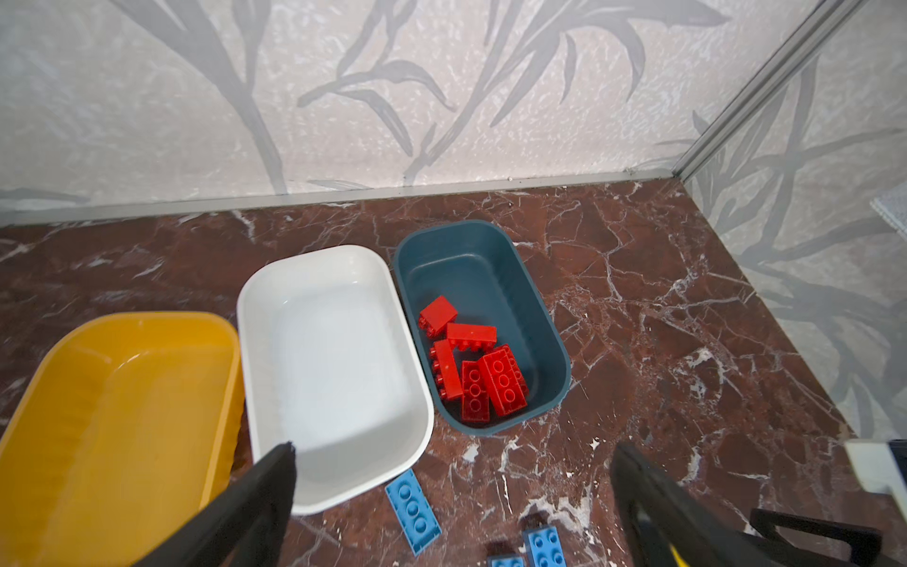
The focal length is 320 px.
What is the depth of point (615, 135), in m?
0.59
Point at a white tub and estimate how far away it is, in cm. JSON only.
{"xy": [332, 369], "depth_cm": 38.2}
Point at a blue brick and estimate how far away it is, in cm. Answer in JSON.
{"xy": [404, 491], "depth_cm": 33.3}
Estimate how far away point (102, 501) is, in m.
0.30
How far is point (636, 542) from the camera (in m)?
0.08
